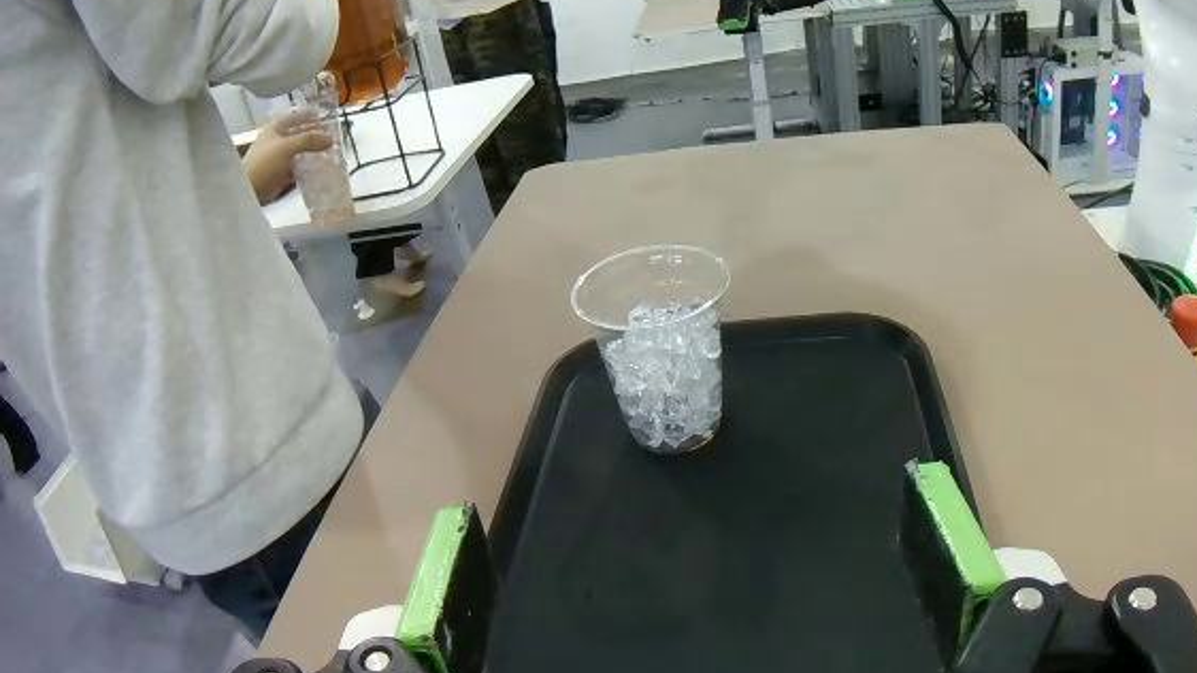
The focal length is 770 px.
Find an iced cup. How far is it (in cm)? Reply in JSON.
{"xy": [657, 352], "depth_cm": 42.9}
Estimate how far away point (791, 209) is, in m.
0.737
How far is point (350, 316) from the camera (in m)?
2.491
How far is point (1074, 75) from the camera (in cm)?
225.4
